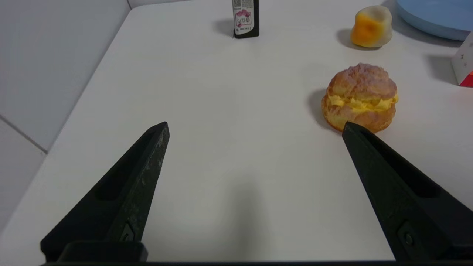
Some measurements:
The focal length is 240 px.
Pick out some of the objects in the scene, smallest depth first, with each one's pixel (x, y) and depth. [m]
yellow and white bun: [364, 95], 0.235 m
yellow and white bun: [372, 28], 0.337 m

